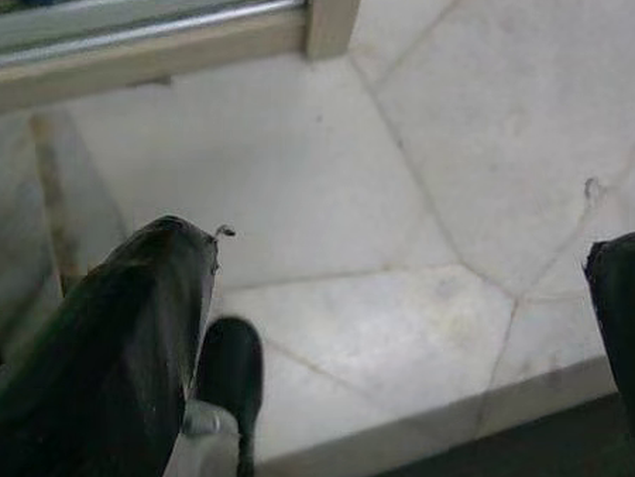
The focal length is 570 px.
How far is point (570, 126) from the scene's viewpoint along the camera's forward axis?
680 millimetres

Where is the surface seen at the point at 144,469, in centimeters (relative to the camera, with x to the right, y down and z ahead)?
(-2.2, 2.9, 7.5)

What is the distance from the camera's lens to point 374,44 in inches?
25.93

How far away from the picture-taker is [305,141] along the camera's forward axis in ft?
2.13

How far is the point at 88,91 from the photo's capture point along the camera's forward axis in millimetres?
619

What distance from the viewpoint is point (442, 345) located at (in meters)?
0.66

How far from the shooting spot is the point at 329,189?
0.65m

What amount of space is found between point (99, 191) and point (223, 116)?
156 millimetres

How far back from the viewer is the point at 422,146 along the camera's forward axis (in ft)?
2.17

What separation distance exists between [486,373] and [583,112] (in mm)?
342

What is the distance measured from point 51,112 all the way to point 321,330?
375mm

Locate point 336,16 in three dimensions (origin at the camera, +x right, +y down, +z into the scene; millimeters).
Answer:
(19, -223, 566)

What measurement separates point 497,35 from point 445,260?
28.1 centimetres

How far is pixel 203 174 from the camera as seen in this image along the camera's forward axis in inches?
25.16

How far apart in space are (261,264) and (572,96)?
430 millimetres

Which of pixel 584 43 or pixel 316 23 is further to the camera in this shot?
pixel 584 43

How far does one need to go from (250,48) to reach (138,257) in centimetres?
59.5

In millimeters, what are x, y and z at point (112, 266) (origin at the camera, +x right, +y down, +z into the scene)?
(-28, 4, 80)

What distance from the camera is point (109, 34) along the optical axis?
544 millimetres
